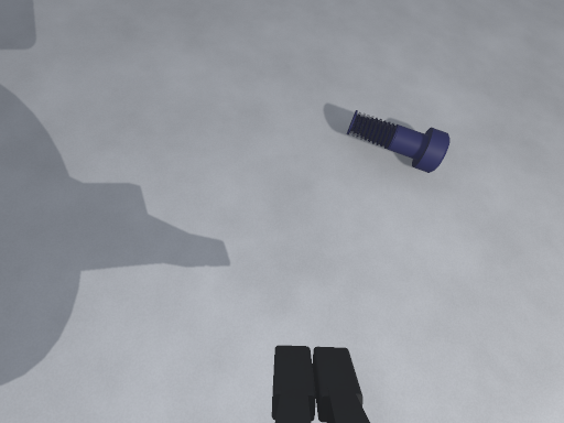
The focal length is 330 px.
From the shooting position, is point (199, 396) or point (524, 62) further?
point (524, 62)

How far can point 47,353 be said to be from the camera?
13.8 centimetres

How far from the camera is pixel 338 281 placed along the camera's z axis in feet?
0.55

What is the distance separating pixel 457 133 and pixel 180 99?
18.4 centimetres

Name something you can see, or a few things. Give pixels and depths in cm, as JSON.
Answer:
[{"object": "bolt", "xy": [403, 140], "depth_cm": 19.2}]

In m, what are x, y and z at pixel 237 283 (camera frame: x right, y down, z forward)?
(-0.021, 0.035, 0.161)

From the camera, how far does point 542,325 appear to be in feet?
0.55

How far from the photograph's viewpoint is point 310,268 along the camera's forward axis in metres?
0.17

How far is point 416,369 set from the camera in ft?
0.50

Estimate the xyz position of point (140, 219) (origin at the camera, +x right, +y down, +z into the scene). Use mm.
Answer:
(-72, 4, 171)

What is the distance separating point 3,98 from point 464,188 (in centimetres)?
27.9

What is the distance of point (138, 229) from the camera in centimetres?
16.8

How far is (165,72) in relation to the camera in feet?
0.73

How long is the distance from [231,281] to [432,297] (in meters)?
0.10

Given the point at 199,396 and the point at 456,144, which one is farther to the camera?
the point at 456,144

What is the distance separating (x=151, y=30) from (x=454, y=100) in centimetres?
22.3

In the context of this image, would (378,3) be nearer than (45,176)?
No

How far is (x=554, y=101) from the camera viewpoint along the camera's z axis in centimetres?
25.2
